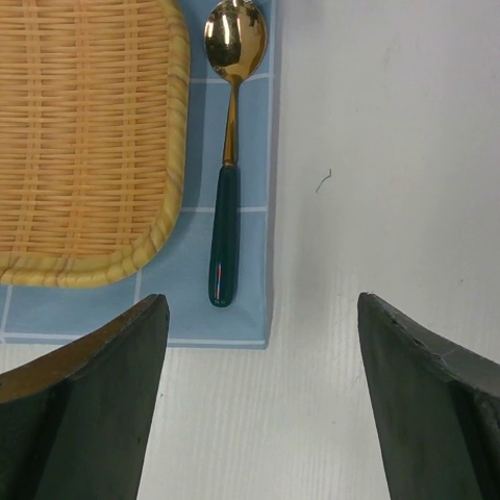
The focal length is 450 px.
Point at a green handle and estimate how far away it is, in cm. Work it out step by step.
Position in the image: (226, 221)
Endpoints: (221, 307), (230, 165)
Size in the image = √((230 - 221)² + (307 - 165)²) = 142 px
Actual size ≈ 8.6 cm
Distance from the camera = focal length · actual size / size in the image = 450 · 8.6 / 142 = 27.3 cm
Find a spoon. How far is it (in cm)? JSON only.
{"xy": [235, 33], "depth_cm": 26.1}
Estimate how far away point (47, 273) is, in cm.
26.3
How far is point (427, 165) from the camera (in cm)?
28.0
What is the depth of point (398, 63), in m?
0.282
